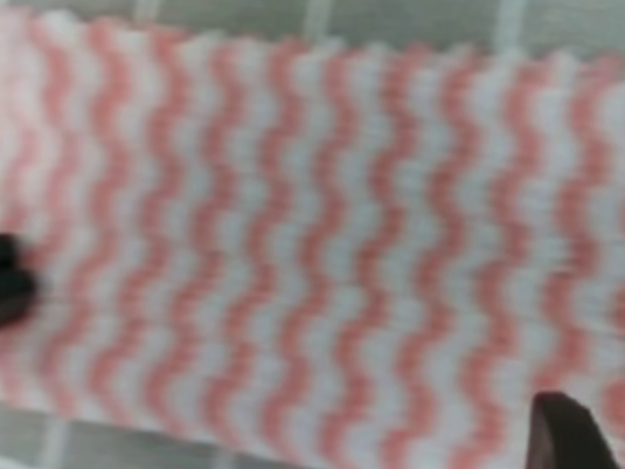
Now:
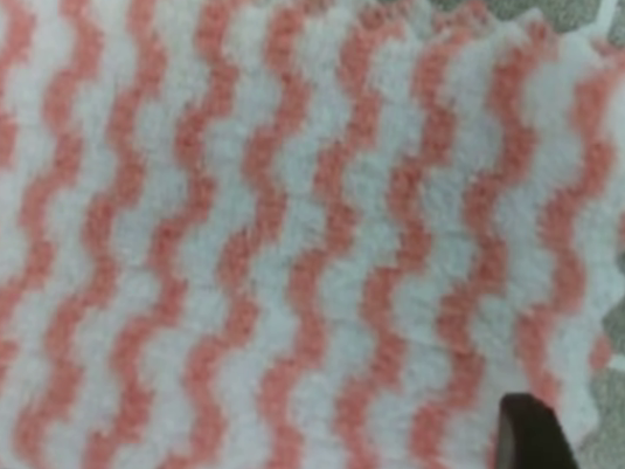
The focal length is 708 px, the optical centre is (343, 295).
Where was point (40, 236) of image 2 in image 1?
[262, 261]
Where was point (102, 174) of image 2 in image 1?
[310, 209]
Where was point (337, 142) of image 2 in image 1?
[505, 169]
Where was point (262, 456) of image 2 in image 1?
[469, 427]
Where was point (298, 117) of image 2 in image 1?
[471, 152]
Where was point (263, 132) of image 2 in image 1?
[442, 166]
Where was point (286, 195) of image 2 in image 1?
[466, 214]
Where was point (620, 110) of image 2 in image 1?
out of view
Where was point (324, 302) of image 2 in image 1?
[505, 297]
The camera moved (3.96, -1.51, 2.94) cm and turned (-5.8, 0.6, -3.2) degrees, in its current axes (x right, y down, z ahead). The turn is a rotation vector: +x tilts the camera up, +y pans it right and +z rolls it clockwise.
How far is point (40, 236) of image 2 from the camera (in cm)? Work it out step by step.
Match in image 1: (262, 261)
Lens distortion: small
Corrected for the turn = (262, 261) rotated by (5.8, -0.6, 3.2) degrees = (258, 184)
Shift in x = 258 - 40 = 218 px
Pixels from centre = 258 - 343 = -85 px
Depth = (focal length * move right - pixels from centre * move ahead) / shift = (708 * 3.96 - (-85) * 2.94) / 218 = (2803.68 - (-249.9)) / 218 = 3053.58 / 218 = 14.0 cm
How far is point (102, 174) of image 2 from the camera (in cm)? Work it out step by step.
Match in image 1: (310, 209)
Lens distortion: small
Corrected for the turn = (310, 209) rotated by (5.8, -0.6, 3.2) degrees = (309, 133)
Shift in x = 309 - 102 = 207 px
Pixels from centre = 309 - 343 = -34 px
Depth = (focal length * move right - pixels from centre * move ahead) / shift = (708 * 3.96 - (-34) * 2.94) / 207 = (2803.68 - (-99.96)) / 207 = 2903.64 / 207 = 14.0 cm
